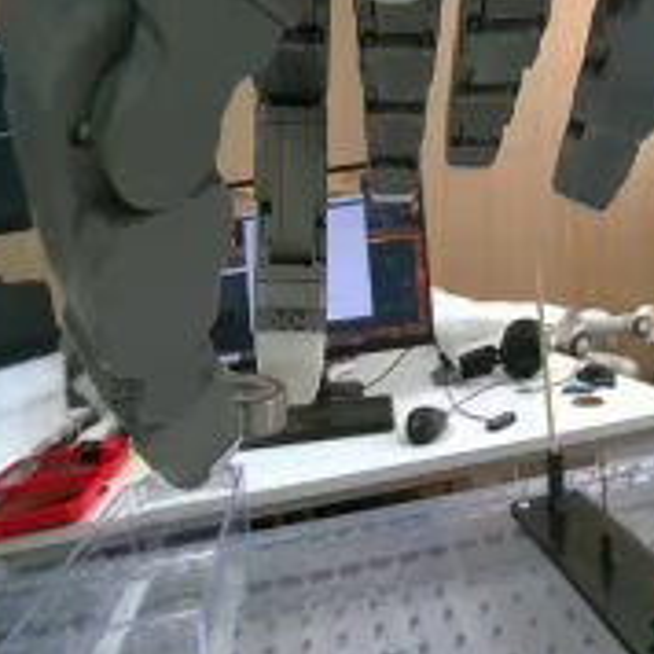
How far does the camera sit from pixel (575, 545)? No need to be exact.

14 inches.

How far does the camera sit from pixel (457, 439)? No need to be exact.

32 inches.

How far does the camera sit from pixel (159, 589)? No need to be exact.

17 inches.

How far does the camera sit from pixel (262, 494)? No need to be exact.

30 inches.

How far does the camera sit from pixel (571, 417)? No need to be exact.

33 inches.

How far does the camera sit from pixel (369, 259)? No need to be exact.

44 inches.

